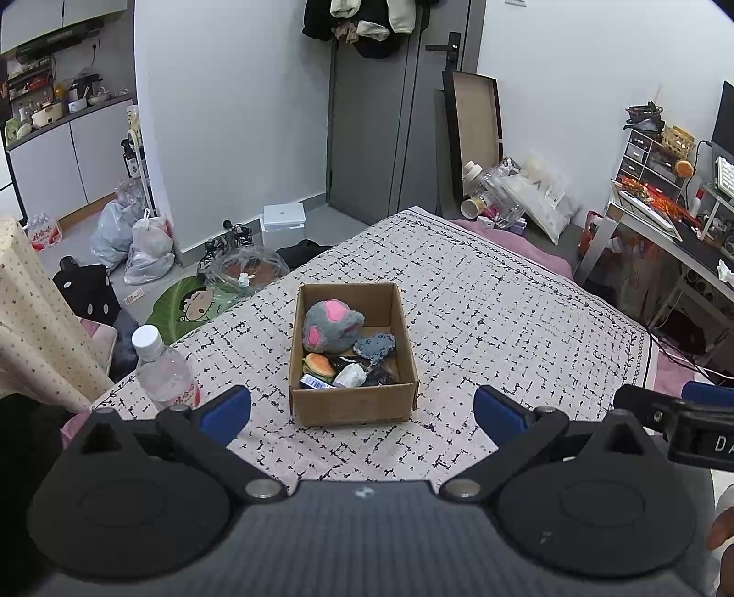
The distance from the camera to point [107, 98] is 144.3 cm.
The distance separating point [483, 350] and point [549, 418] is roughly 49.1 cm.
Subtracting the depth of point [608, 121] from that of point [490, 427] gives -65.2 cm.
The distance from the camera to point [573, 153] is 92.4 cm.
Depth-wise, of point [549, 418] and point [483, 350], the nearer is point [549, 418].
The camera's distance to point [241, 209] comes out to 150.3 cm.
